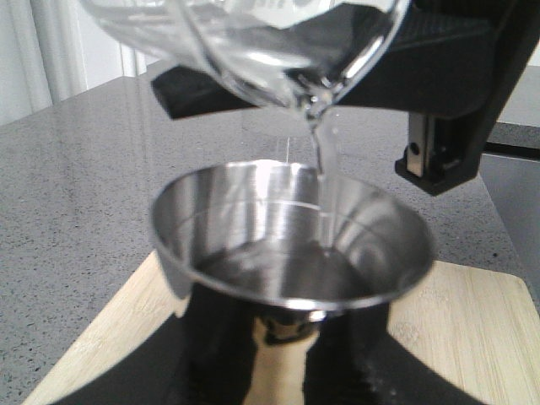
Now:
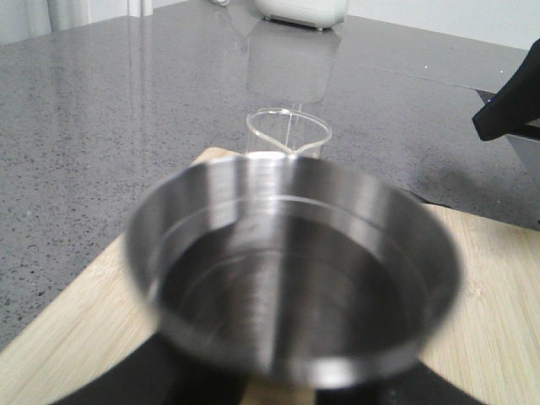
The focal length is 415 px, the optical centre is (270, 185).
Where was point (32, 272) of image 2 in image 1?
[30, 349]
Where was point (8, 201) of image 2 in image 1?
[11, 283]
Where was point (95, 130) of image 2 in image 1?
[88, 203]
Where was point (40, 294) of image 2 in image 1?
[36, 369]
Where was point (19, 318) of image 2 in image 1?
[20, 393]
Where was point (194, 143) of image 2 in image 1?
hidden
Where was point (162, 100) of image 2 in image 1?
[150, 164]
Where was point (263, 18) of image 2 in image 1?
hidden
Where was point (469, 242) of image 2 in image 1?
hidden
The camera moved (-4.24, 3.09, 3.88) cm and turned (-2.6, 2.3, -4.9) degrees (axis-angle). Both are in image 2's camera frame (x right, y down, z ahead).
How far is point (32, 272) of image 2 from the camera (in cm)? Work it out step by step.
Match in image 1: (30, 349)
Lens distortion: small
With the camera's turn undone = (30, 349) rotated by (2.6, -2.3, 4.9) degrees = (-1, 310)
Parallax in y = 310 - 272 = 38 px
Pixels from centre = 310 - 185 = 125 px
Depth = (focal length × move down - pixels from centre × move ahead) / parallax = (415 × 3.09 - 125 × 3.88) / 38 = (1282.35 - 485) / 38 = 797.35 / 38 = 21.0 cm
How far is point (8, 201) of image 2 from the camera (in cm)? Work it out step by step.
Match in image 1: (11, 283)
Lens distortion: small
With the camera's turn undone = (11, 283) rotated by (2.6, -2.3, 4.9) degrees = (-17, 242)
Parallax in y = 242 - 201 = 41 px
Pixels from centre = 242 - 185 = 57 px
Depth = (focal length × move down - pixels from centre × move ahead) / parallax = (415 × 3.09 - 57 × 3.88) / 41 = (1282.35 - 221.16) / 41 = 1061.19 / 41 = 25.9 cm
